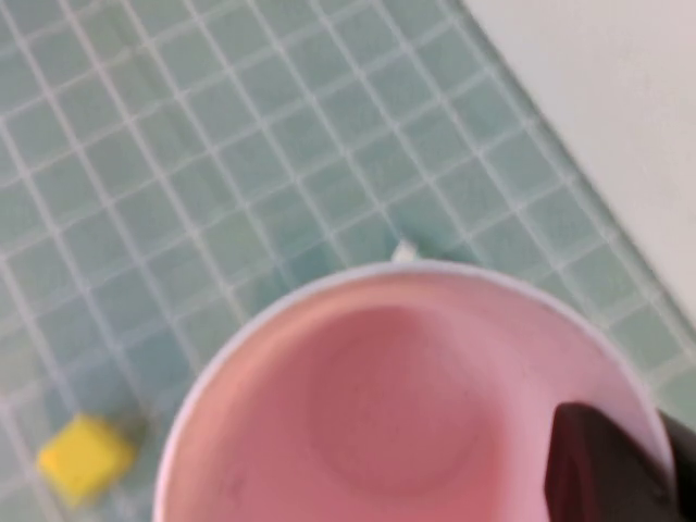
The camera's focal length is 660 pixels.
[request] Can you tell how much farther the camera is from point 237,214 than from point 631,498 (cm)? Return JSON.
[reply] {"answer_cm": 37.7}
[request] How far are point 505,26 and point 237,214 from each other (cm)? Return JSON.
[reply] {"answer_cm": 23.5}
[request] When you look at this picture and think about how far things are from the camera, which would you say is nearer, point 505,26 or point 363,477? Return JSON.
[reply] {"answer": "point 363,477"}
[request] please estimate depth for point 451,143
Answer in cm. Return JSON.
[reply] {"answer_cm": 47.0}
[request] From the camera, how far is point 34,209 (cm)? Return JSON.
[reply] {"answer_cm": 46.2}
